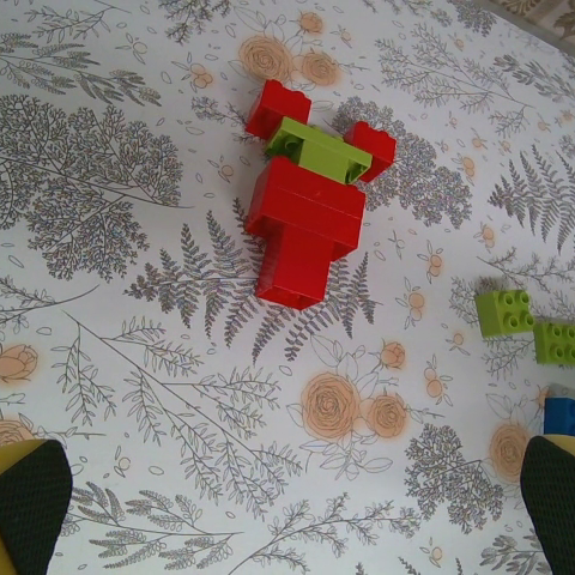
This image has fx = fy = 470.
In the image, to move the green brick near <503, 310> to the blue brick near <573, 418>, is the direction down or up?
down
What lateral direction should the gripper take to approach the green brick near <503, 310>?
right
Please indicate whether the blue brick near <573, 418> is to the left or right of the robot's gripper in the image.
right
